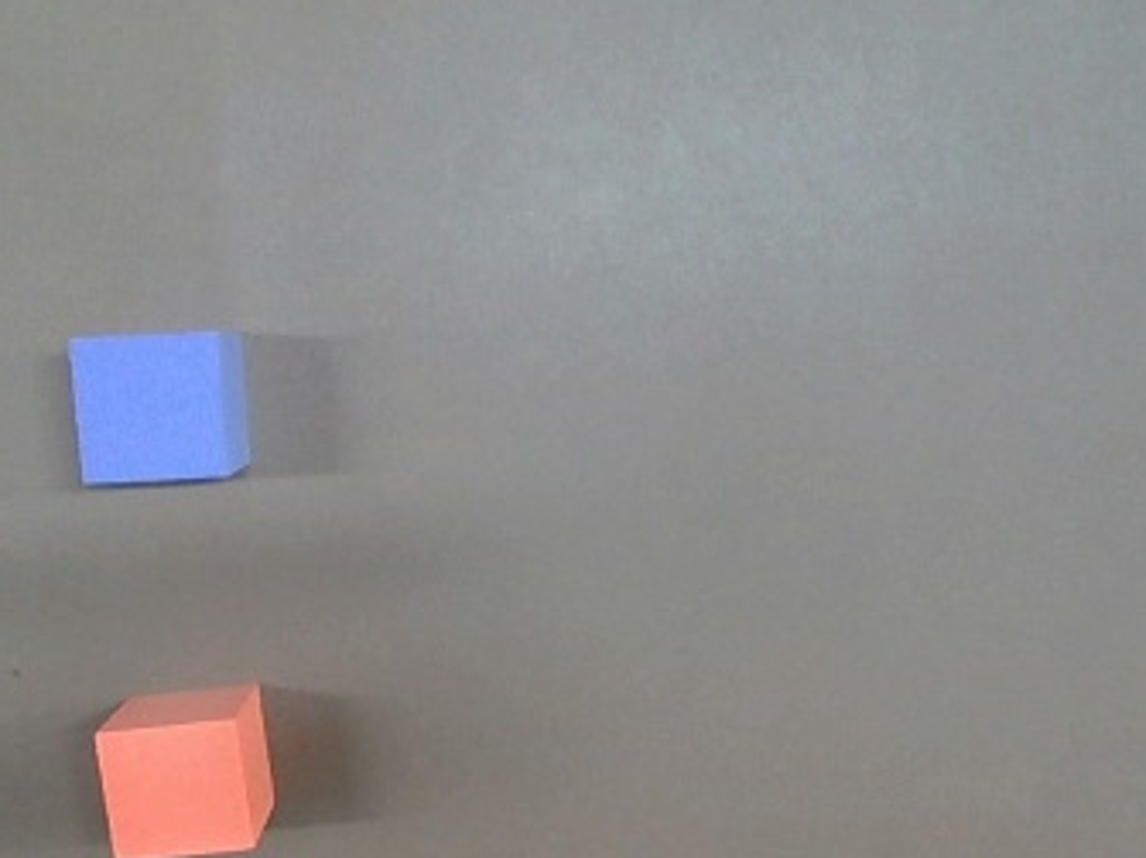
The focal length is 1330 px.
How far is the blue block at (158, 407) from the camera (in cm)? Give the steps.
Real span ≈ 6.8 cm
Opposite edges: (76, 412), (243, 403)
Apparent span = √((243 − 76)² + (412 − 403)²) = 167 px
Depth = focal length × real span ÷ apparent span = 1330 × 6.8 ÷ 167 = 54.2 cm
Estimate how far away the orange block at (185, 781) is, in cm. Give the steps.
Real span ≈ 7.2 cm
Opposite edges: (177, 695), (193, 855)
Apparent span = √((193 − 177)² + (855 − 695)²) = 161 px
Depth = focal length × real span ÷ apparent span = 1330 × 7.2 ÷ 161 = 59.5 cm
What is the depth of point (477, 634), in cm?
63.5
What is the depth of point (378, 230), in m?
0.59
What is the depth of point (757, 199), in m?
0.60
